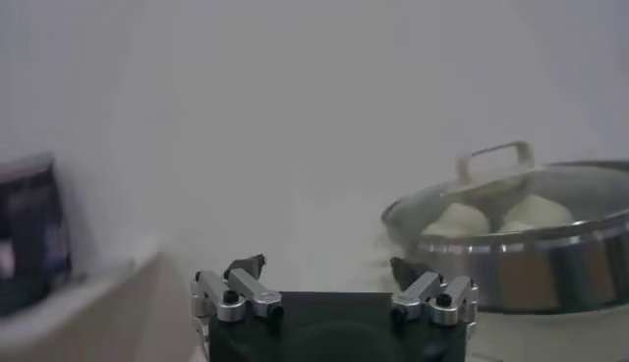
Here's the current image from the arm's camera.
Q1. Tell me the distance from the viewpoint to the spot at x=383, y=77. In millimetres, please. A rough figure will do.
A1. 707 millimeters, roughly.

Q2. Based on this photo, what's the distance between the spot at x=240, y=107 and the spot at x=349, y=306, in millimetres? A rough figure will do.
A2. Straight line: 628 millimeters.

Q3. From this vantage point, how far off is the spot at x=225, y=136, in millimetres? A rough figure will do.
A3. 721 millimeters or so.

